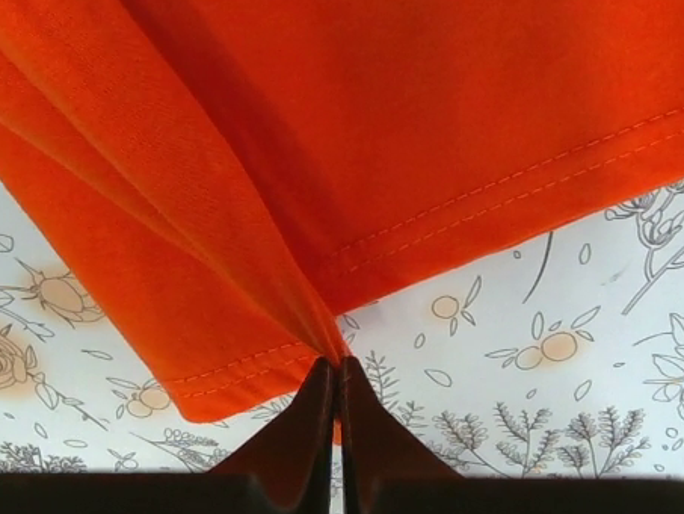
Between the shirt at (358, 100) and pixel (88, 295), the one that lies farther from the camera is pixel (88, 295).
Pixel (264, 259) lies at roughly thirteen centimetres from the camera.
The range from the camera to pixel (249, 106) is fourteen centimetres.
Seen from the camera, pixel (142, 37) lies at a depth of twelve centimetres.
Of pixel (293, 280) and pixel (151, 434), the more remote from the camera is pixel (151, 434).
